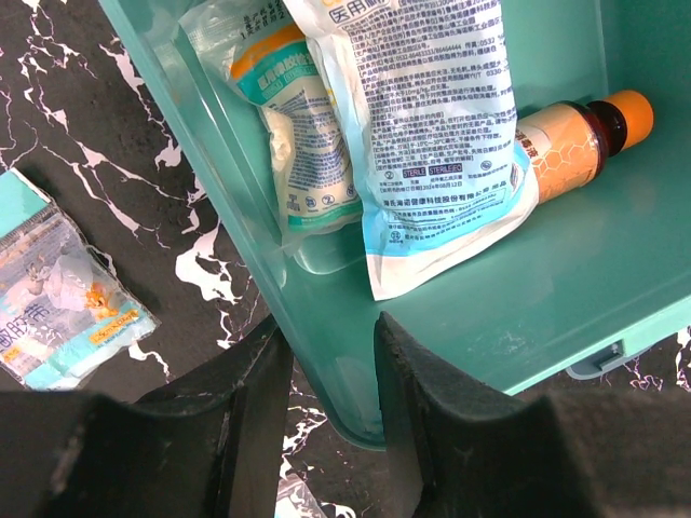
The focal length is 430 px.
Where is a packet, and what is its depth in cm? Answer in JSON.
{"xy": [414, 70], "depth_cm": 14.1}
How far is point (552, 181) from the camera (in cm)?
19.4
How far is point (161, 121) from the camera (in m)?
0.19
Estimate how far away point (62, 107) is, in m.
0.18
